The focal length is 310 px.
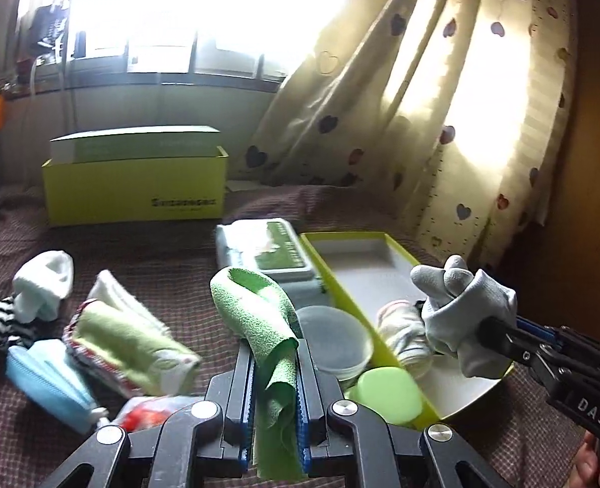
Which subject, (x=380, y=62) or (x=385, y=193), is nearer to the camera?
(x=380, y=62)

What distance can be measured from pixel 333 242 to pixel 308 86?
1.235 feet

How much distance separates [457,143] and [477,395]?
29.13 inches

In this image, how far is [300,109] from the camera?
2.035ft

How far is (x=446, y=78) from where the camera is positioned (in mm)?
605

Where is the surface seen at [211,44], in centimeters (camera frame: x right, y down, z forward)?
(-17.2, -42.4, 53.2)

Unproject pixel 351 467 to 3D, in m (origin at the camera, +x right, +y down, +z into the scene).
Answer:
(0.014, 0.054, 0.061)

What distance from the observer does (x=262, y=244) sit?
0.307 meters

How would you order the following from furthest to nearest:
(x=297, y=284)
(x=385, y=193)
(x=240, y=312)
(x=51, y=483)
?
(x=385, y=193) > (x=297, y=284) > (x=240, y=312) > (x=51, y=483)

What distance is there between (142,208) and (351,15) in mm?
559

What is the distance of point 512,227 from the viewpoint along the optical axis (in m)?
0.866

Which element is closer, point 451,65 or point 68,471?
point 68,471

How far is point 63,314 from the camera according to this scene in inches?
9.26

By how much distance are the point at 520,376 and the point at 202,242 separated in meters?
0.460

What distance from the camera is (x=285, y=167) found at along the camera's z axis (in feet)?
2.185

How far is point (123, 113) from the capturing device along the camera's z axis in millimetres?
517

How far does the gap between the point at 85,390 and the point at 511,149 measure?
1107mm

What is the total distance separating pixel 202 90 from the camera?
0.564 metres

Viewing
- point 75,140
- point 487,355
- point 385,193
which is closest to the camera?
point 487,355

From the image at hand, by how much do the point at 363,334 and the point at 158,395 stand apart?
16.5 cm

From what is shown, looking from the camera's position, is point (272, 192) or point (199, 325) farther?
point (272, 192)

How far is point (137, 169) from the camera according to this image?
0.374 metres

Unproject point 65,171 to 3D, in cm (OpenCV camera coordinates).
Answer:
(-31.7, -10.8, 32.8)
